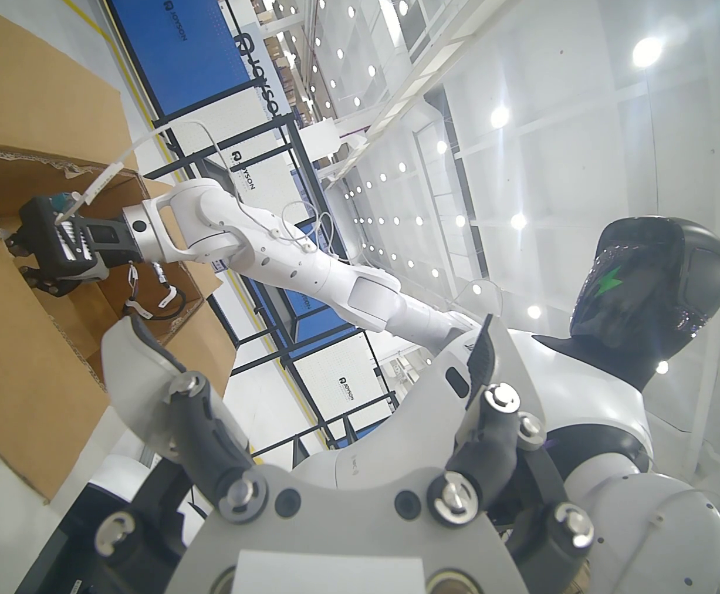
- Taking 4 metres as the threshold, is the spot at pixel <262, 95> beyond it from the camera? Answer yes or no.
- No
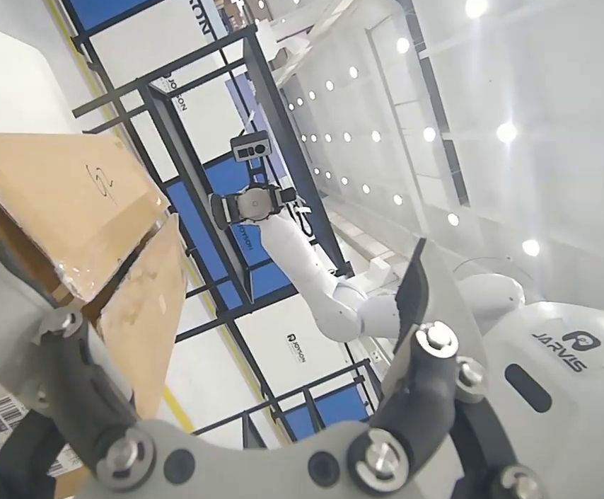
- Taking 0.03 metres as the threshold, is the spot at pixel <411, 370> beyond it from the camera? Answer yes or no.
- Yes
